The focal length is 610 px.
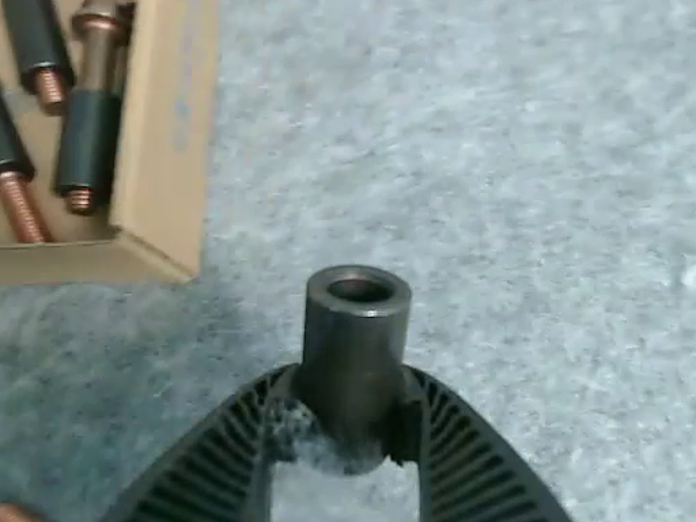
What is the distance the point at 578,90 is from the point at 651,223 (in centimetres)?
5.2

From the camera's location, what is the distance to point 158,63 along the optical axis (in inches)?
6.75

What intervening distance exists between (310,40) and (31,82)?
0.316 ft

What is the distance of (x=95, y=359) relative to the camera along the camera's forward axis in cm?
20.1

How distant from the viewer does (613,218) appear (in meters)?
0.20

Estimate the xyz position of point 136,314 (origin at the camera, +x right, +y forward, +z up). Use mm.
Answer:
(-68, 203, -17)

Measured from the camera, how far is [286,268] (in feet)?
0.66

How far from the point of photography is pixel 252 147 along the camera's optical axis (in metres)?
0.21

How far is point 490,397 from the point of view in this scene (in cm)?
18.6

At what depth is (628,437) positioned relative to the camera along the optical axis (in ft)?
0.59

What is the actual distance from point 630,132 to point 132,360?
180mm

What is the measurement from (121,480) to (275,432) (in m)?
0.11

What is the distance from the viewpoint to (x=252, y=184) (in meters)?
0.21

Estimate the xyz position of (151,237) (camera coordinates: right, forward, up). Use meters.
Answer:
(-0.052, 0.167, 0.006)

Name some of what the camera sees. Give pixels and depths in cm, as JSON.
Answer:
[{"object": "sleeve", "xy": [356, 332], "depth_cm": 10.2}]

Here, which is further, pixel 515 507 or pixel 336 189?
pixel 336 189

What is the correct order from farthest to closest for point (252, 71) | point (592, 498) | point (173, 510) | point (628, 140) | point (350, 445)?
point (252, 71) → point (628, 140) → point (592, 498) → point (350, 445) → point (173, 510)

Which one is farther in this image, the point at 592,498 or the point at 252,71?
the point at 252,71
